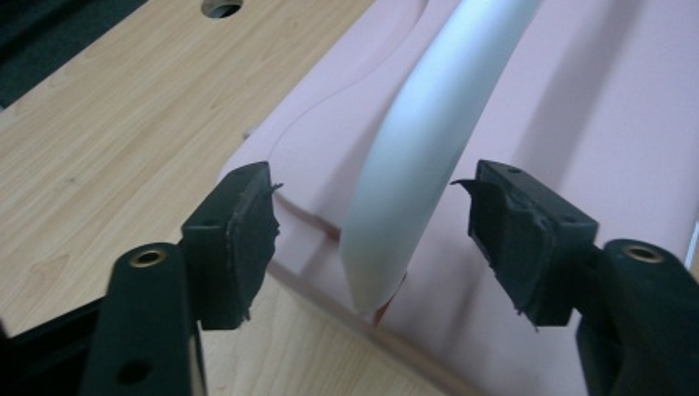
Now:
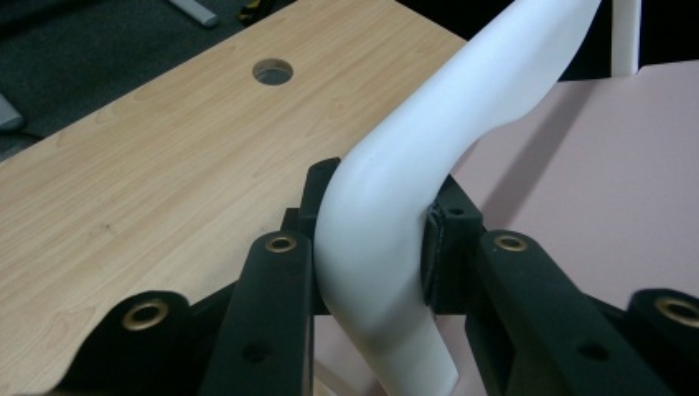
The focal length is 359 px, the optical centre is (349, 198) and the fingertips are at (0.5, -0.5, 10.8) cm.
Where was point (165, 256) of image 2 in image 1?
[130, 197]
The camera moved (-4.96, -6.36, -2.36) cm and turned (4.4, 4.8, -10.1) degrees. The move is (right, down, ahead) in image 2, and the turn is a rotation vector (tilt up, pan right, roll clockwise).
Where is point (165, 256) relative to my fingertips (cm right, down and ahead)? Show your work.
In image 1: (130, 197)
Lens distortion: small
With the camera's turn undone = (130, 197) rotated by (-4.4, -4.8, 10.1) degrees = (88, 182)
Parallax in x = 88 - 165 = -77 px
Pixels from centre = 88 - 349 = -261 px
Depth = (focal length * move right - pixels from centre * move ahead) / parallax = (359 * (-4.96) - (-261) * (-2.36)) / (-77) = (-1780.64 - 615.96) / (-77) = -2396.6 / (-77) = 31.1 cm
Right of the camera = (x - centre x) * depth / focal length = (165 - 349) * 31.1 / 359 = -15.9 cm
Down from the camera = (y - centre y) * depth / focal length = (256 - 198) * 31.1 / 359 = 5.0 cm
Offset = (right, down, depth) - fingertips = (-15.9, 5.0, 31.1) - (0.5, -0.5, 10.8) = (-16.4, 5.5, 20.3) cm
Would closing now pinch that exact spot? no
